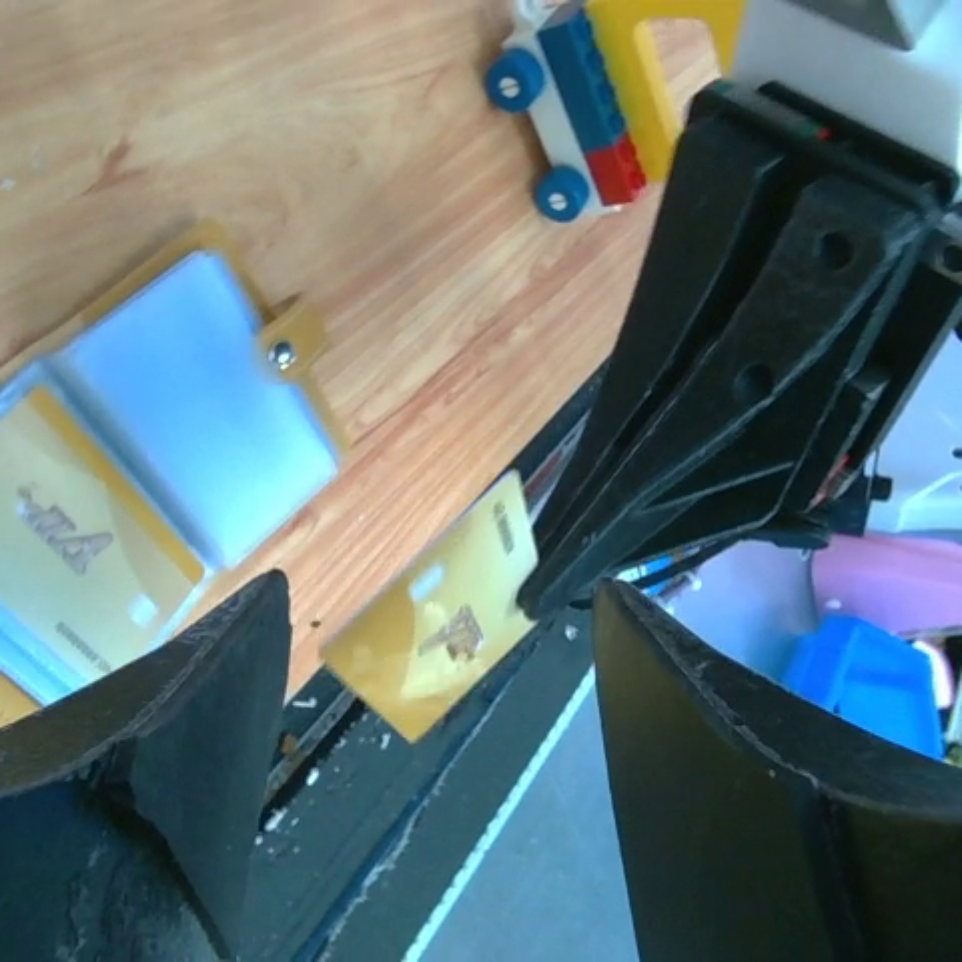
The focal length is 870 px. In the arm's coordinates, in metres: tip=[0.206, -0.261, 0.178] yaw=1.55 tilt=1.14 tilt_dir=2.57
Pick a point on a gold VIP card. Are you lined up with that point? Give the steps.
Gold VIP card: pixel (429, 636)
Spot straight below the gripper: (33, 541)
Error right in the picture ≈ 0.032 m
Error up in the picture ≈ -0.015 m
Picture right, in the arm's axes = (cos(yaw), sin(yaw)) = (cos(1.55), sin(1.55)) = (0.021, 1.000)
Picture up, in the arm's axes = (-sin(yaw), cos(yaw)) = (-1.000, 0.021)
Move = error right × picture right + error up × picture up = 0.032 × (0.021, 1.000) + (-0.015) × (-1.000, 0.021) = (0.016, 0.032) m
Goal = tip + move = (0.206, -0.261) + (0.016, 0.032) = (0.222, -0.229) m
Length of the move = √(0.016² + 0.032²) = 0.036 m
Lined up (within 0.02 m)? 0.036 ≥ 0.02, so no
